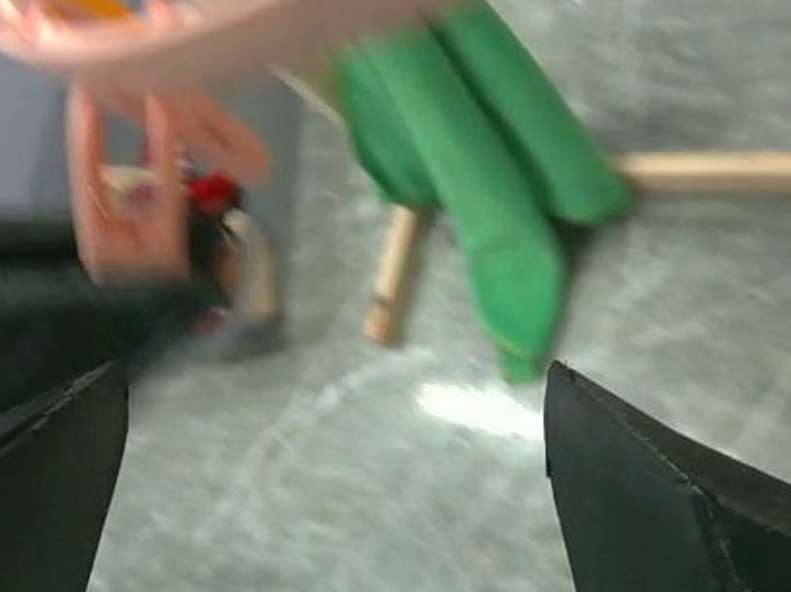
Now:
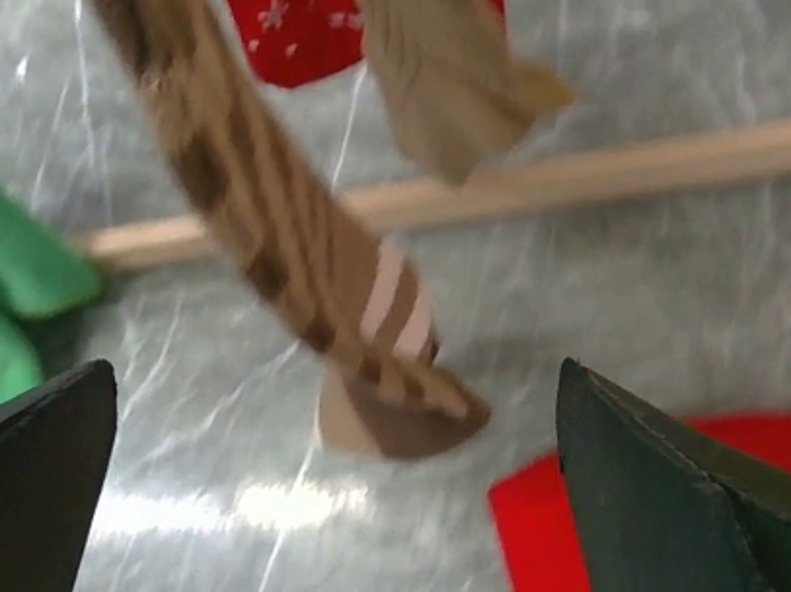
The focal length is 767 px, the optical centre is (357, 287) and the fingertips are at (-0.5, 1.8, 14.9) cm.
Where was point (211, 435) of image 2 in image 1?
[698, 338]
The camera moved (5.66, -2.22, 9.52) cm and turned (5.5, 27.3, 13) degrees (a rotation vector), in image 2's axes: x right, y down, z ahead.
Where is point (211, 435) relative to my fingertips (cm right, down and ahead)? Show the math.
In image 1: (698, 338)
Lens distortion: small
With the camera's turn undone = (698, 338) rotated by (-5.5, -27.3, -13) degrees = (326, 373)
Disparity in x = 326 − 211 = 115 px
Pixels from centre = 326 − 357 = -31 px
Depth = (focal length × move right − pixels from centre × move ahead) / disparity = (767 × 5.66 − (-31) × 9.52) / 115 = (4341.22 − (-295.12)) / 115 = 4636.34 / 115 = 40.3 cm
Right of the camera = (x − centre x) × depth / focal length = (211 − 357) × 40.3 / 767 = -7.7 cm
Down from the camera = (y − centre y) × depth / focal length = (435 − 287) × 40.3 / 767 = 7.8 cm
From the fingertips = (right, down, depth) − fingertips = (-7.7, 7.8, 40.3) − (-0.5, 1.8, 14.9) = (-7.2, 6.0, 25.4) cm
Between the fingers? no
